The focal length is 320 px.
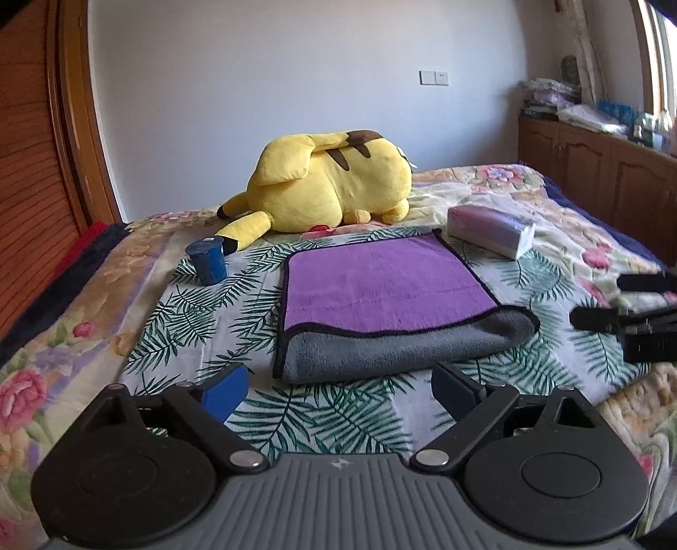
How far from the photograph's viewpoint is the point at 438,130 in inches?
60.63

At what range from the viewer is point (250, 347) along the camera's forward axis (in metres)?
0.350

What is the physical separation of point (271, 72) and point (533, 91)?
4.884 ft

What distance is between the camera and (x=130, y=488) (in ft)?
0.138

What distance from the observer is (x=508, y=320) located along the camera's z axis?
0.320 meters

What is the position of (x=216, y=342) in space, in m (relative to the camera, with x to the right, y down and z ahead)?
(-0.158, 0.062, 0.371)

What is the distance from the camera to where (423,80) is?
54.35 inches

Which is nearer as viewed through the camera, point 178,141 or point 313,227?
point 313,227

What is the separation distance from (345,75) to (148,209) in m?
1.347

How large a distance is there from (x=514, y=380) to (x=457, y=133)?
1.699 m

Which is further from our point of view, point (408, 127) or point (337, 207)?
point (408, 127)

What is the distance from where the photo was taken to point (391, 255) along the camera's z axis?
1.692 feet

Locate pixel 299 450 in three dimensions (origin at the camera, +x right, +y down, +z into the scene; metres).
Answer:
(-0.035, 0.131, 0.238)

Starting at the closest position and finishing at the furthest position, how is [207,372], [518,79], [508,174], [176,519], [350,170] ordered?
[176,519]
[207,372]
[350,170]
[508,174]
[518,79]

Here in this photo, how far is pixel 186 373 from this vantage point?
0.326 m

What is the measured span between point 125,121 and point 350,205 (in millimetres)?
1566

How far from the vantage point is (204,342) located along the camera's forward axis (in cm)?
37.3

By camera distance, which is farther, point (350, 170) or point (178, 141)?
point (178, 141)

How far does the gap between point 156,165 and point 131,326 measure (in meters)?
1.457

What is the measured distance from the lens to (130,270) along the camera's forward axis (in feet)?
1.822

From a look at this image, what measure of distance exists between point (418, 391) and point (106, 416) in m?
0.264

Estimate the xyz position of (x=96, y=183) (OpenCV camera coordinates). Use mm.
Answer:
(-1338, -596, 1252)

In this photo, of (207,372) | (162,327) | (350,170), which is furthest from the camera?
(350,170)
